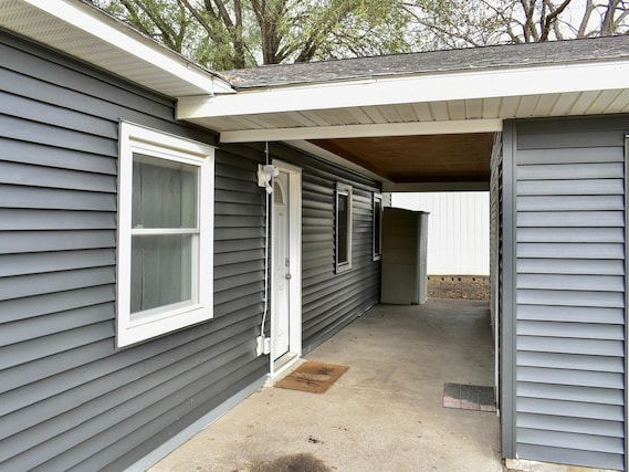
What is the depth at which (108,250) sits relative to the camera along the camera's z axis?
255cm

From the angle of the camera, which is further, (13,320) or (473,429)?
(473,429)

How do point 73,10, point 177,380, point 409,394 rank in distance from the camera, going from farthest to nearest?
point 409,394 > point 177,380 > point 73,10

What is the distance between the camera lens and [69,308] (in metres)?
2.30

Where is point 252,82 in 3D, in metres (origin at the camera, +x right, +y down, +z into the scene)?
(-0.41, -1.02, 3.15)

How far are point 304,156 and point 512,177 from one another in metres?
2.83

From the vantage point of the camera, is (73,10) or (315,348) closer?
(73,10)

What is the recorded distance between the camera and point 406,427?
3.56 meters

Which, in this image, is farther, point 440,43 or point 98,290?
point 440,43

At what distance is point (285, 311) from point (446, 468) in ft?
8.47

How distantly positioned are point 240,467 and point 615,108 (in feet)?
10.1

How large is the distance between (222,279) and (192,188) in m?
0.76

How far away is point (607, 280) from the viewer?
2896mm

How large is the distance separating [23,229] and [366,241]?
659cm

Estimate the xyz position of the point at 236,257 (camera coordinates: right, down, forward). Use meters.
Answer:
(-0.65, 0.17, 3.91)

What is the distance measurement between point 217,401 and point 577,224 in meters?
2.79

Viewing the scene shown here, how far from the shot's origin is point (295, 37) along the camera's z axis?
34.6ft

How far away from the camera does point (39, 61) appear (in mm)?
2150

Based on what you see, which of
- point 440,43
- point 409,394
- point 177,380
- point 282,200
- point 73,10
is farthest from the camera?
point 440,43

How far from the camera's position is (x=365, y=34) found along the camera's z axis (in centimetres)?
1021

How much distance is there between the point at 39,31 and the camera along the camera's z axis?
2.04m

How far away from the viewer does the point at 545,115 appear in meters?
2.94

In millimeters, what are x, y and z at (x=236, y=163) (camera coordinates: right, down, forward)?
(-650, -603, 3930)
